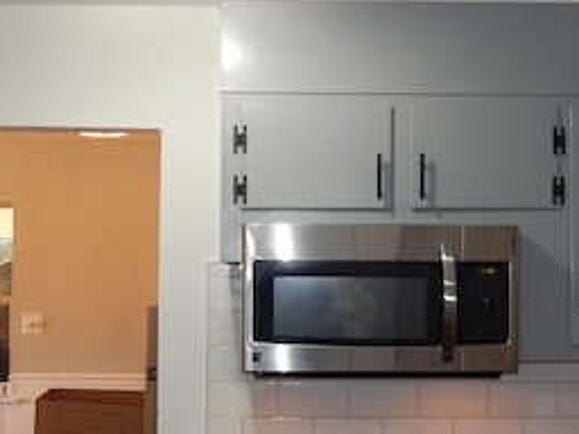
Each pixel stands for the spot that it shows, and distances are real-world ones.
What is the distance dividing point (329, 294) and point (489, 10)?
0.97 m

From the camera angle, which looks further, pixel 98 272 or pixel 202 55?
pixel 98 272

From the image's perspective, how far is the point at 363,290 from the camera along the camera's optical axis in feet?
7.84

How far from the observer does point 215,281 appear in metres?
2.70

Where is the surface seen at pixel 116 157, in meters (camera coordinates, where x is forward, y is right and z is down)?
(5.27, -1.04, -0.36)

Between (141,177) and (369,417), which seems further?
(141,177)

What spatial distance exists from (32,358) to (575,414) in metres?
3.55

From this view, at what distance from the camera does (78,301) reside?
17.1 ft

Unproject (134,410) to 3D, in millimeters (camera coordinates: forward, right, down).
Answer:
(3946, -713, 896)

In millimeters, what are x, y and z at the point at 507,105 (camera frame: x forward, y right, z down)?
(2529, 646, -328)

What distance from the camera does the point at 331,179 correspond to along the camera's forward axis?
98.1 inches

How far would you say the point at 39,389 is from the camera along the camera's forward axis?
5210 millimetres

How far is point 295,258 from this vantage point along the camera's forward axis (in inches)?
94.1

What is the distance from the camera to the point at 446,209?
8.20 ft

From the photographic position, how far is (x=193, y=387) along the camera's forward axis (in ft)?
8.81

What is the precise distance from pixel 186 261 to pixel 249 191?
0.36m

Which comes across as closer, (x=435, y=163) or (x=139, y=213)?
(x=435, y=163)

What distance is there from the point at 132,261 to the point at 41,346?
0.76 meters

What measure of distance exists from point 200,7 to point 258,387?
122cm

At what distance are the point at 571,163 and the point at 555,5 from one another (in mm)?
475

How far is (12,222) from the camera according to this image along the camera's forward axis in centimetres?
533
